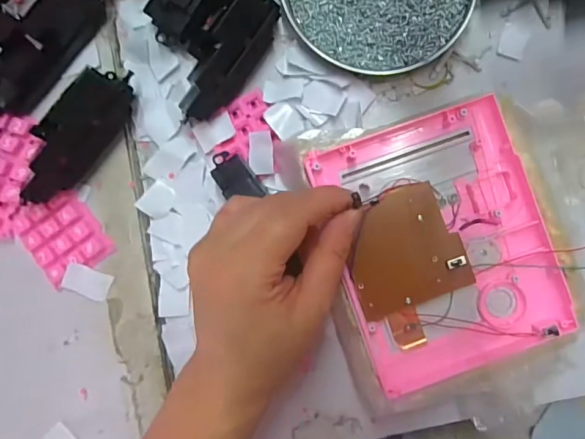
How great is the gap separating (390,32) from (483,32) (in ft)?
0.239

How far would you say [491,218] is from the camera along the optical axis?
0.915ft

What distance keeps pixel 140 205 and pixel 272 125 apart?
0.108 metres

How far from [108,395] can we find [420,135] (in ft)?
0.920

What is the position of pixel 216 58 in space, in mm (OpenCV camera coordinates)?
(-48, -109, 308)

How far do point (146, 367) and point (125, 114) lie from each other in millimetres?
175

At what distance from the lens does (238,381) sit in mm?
234

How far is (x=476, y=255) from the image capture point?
28.3 cm

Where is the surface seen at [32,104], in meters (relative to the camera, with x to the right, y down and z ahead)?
(-0.172, -0.080, 0.335)

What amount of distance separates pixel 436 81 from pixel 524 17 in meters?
0.084

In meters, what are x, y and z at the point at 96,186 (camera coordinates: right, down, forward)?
(-0.134, -0.025, 0.341)

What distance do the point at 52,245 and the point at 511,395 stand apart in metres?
0.324

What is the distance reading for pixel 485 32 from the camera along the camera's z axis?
0.311 metres

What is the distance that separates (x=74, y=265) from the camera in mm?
337

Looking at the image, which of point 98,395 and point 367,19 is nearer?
point 367,19

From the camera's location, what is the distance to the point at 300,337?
23.3 centimetres

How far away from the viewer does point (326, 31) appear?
1.032 feet

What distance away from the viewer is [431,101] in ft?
1.037

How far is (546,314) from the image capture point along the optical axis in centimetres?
27.3

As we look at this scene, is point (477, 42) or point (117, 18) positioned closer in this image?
point (477, 42)

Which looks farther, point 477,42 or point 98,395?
point 98,395
